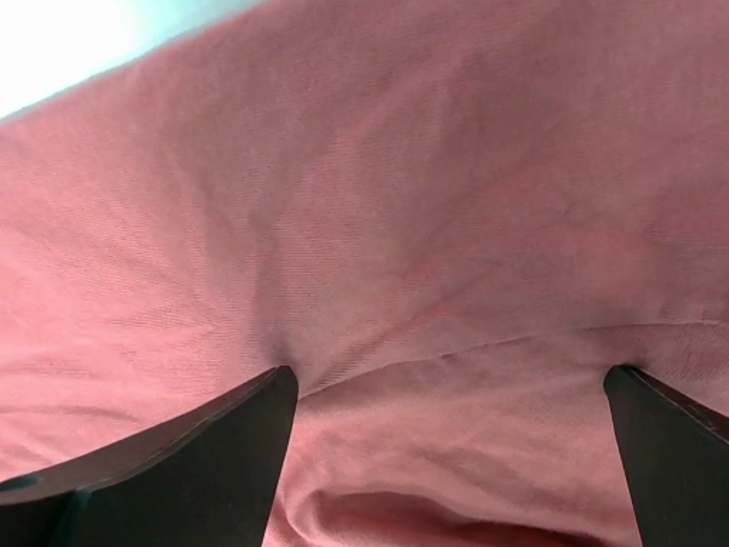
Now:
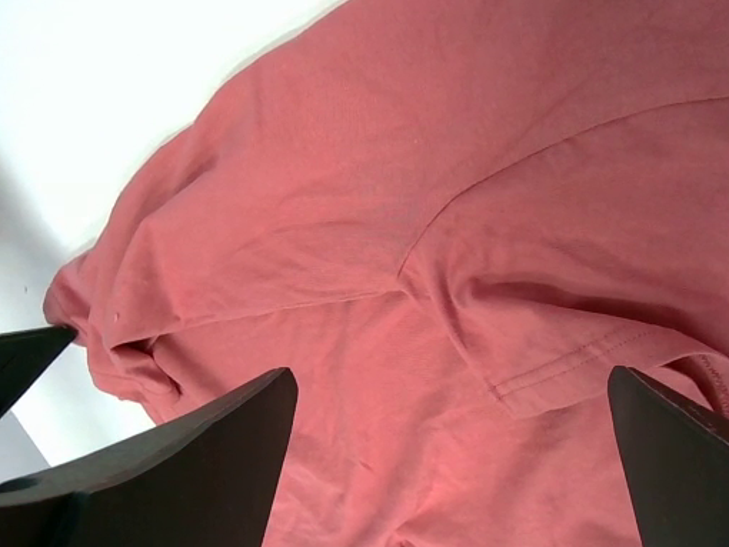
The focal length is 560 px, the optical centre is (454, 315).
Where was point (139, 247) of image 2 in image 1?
out of view
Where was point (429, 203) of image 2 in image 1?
hidden
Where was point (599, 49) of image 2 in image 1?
[493, 253]
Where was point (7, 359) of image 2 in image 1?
out of view
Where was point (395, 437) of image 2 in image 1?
out of view
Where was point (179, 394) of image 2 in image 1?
out of view
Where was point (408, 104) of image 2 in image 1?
[178, 284]
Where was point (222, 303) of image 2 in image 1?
out of view
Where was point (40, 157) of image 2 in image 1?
out of view
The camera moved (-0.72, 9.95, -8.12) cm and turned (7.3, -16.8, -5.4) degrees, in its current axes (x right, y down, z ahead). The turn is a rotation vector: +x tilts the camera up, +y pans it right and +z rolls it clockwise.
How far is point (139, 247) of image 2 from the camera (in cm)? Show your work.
Same point in image 1: out of view, so can't triangulate
Depth by eye: about 38.2 cm
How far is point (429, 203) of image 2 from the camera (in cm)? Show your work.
Same point in image 1: hidden, so can't triangulate
Depth by eye: about 26.4 cm
